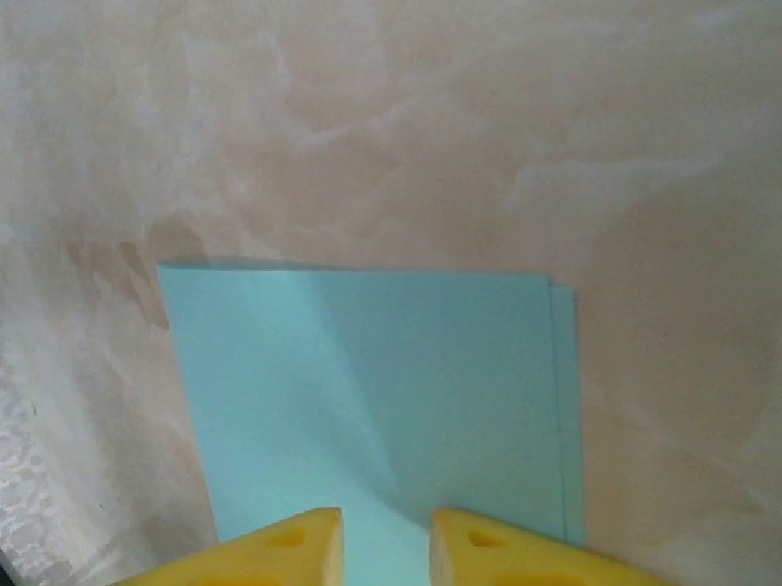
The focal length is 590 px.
Robot, how far forward along the gripper's pointing direction is the paper near (389,398) from your fingertips? Answer: 0.3 inches
Do the fingers need to come up or go down in the wrist cam's view to aim at the paper near (389,398)? Answer: Up
